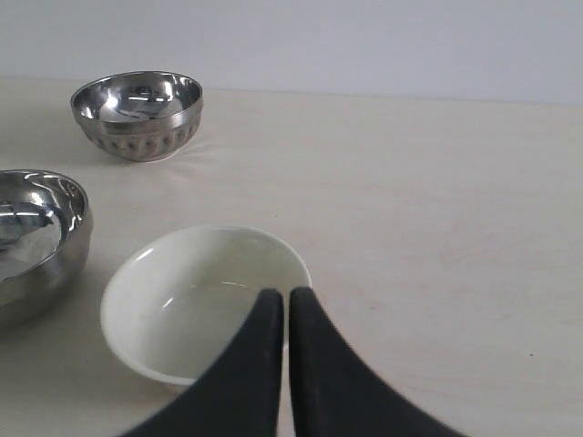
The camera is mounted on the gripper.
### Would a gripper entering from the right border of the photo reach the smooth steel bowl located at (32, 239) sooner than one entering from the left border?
no

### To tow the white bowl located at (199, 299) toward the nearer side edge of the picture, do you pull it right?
no

